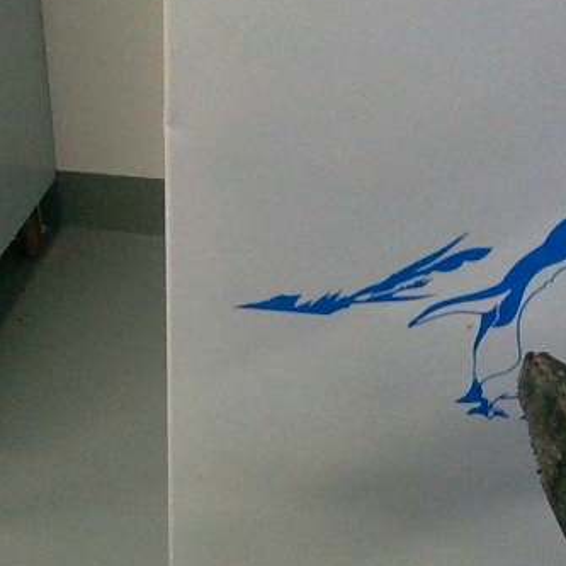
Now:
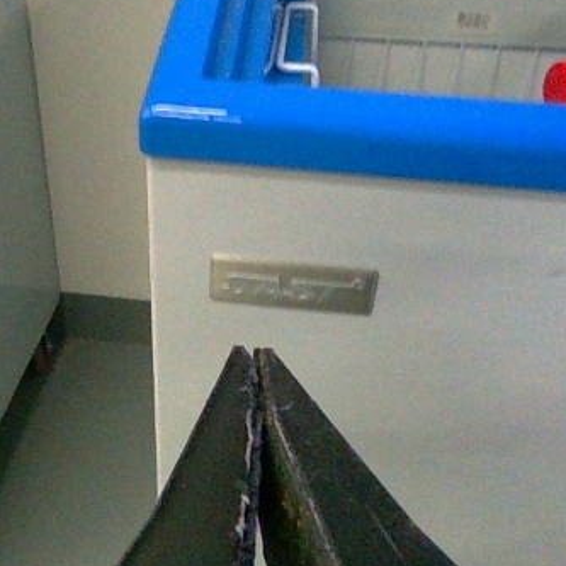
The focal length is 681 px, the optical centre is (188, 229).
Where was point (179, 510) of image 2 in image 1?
on the gripper
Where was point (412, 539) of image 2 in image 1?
on the gripper
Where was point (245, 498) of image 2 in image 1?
on the gripper
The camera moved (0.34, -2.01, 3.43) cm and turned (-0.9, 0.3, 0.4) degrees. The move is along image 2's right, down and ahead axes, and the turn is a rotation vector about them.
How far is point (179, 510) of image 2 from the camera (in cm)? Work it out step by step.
Match in image 1: it moves with the camera, so can't triangulate
Estimated depth ~ 6.7 cm
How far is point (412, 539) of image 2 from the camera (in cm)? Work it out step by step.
Match in image 1: it moves with the camera, so can't triangulate
Estimated depth ~ 6.5 cm
